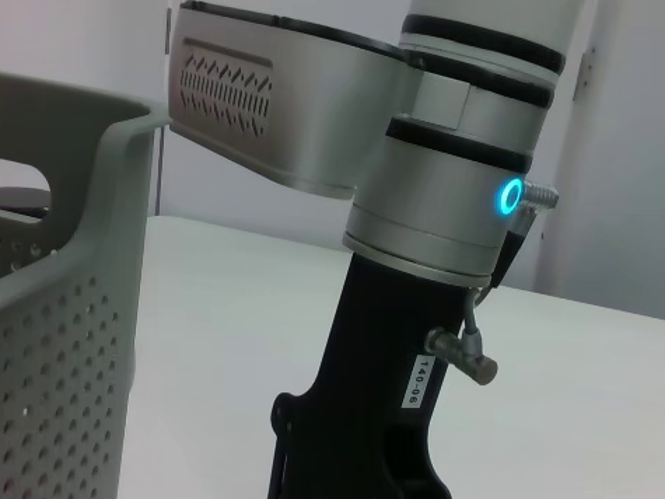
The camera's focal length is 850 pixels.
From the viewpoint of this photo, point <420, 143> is 27 cm away.
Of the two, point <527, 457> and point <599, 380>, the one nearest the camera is point <527, 457>.
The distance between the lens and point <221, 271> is 75 cm.
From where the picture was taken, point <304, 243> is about 89 cm away.
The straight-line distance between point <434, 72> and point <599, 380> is 43 cm.
